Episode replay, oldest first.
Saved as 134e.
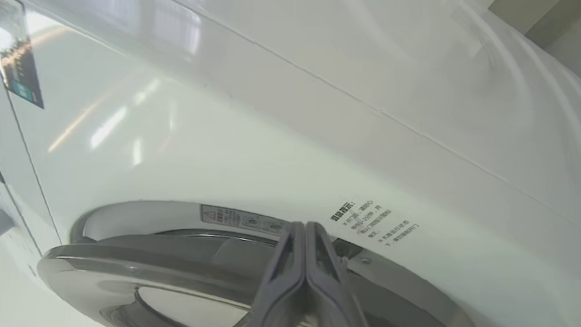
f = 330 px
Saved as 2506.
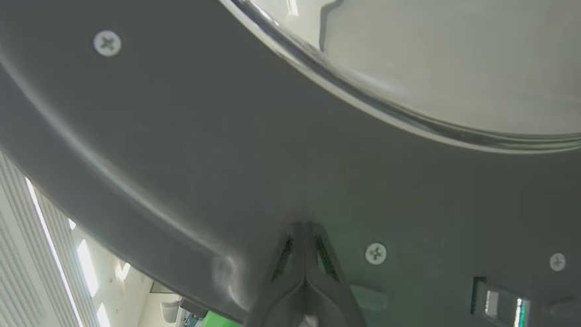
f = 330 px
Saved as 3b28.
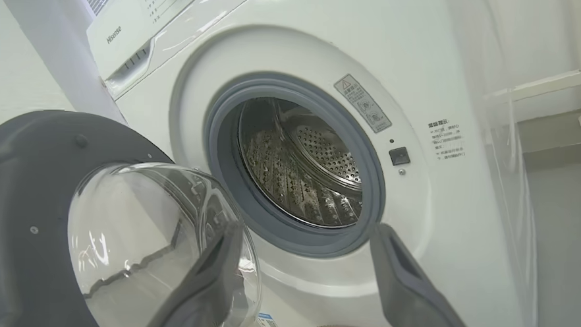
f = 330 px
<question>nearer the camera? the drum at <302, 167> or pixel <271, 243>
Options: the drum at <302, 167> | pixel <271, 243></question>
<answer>pixel <271, 243></answer>
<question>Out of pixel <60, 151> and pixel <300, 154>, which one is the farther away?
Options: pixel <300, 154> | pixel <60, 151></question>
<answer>pixel <300, 154></answer>
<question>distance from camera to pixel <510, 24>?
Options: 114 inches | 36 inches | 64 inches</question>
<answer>36 inches</answer>
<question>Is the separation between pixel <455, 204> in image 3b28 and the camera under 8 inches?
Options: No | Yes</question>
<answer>No</answer>
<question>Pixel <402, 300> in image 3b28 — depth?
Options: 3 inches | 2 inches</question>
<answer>3 inches</answer>
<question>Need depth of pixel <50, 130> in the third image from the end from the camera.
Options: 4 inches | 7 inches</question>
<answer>7 inches</answer>
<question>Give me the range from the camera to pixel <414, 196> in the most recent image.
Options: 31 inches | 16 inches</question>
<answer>16 inches</answer>
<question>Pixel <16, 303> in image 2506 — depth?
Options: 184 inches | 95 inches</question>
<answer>95 inches</answer>
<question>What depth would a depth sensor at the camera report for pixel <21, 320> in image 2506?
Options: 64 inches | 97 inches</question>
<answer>97 inches</answer>
